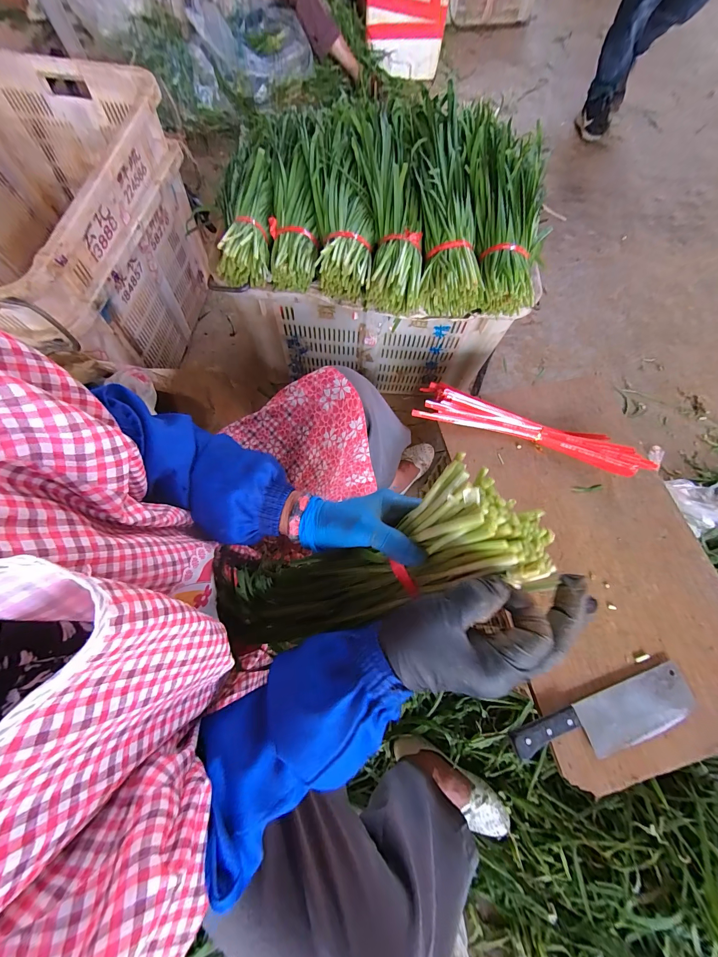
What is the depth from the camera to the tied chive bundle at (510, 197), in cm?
62.8
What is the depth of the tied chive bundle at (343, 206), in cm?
62.4
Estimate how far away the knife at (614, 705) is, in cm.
45.1
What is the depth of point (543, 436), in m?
0.573
